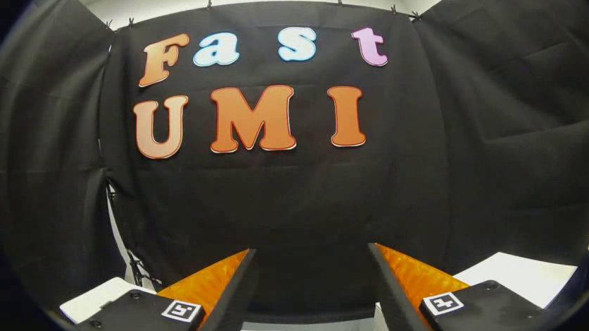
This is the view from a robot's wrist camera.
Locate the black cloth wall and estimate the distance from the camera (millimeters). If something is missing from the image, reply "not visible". (290, 206), 1088 millimetres
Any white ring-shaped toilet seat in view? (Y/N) N
